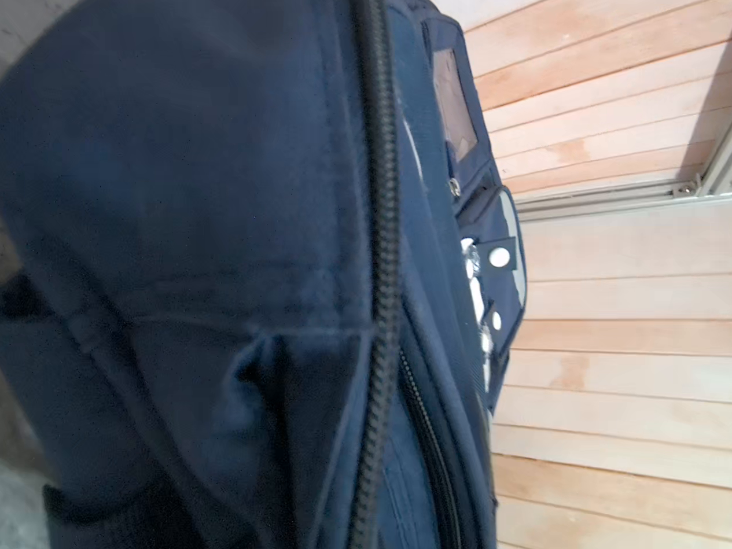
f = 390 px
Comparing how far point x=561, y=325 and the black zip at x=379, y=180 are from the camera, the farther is point x=561, y=325.
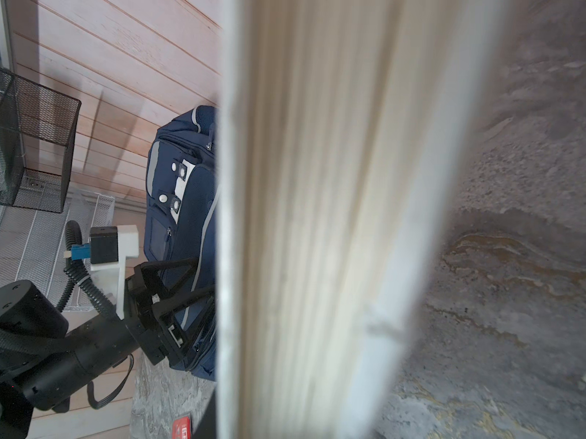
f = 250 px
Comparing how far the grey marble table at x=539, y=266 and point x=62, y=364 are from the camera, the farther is point x=62, y=364.
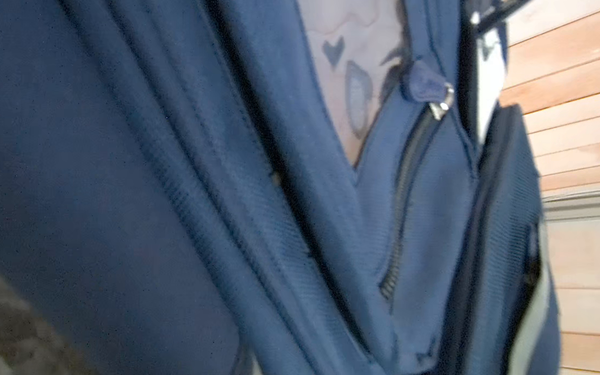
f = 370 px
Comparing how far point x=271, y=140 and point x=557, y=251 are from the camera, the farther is point x=557, y=251.
